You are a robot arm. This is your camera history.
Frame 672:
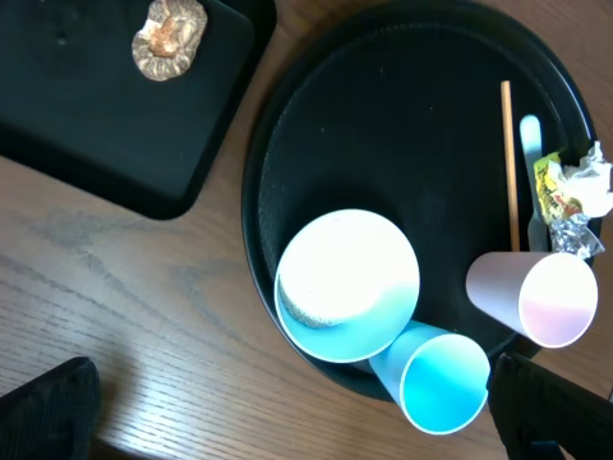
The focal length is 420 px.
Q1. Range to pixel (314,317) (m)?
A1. approx. 0.357 m

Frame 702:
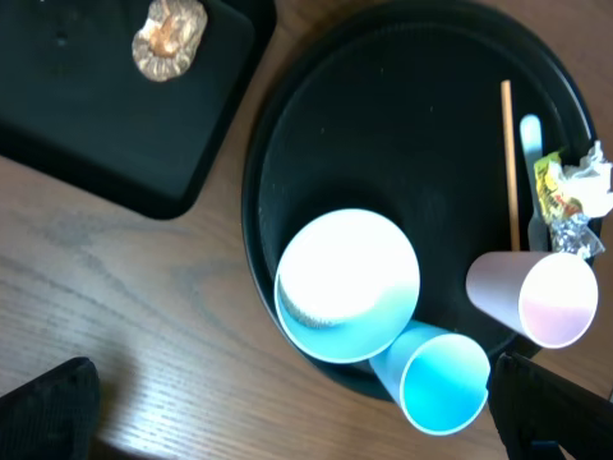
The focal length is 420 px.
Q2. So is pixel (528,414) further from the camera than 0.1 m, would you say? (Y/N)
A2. N

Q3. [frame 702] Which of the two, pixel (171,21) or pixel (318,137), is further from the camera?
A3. pixel (318,137)

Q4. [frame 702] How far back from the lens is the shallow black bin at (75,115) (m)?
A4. approx. 0.301 m

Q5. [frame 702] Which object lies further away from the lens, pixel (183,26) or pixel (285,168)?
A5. pixel (285,168)

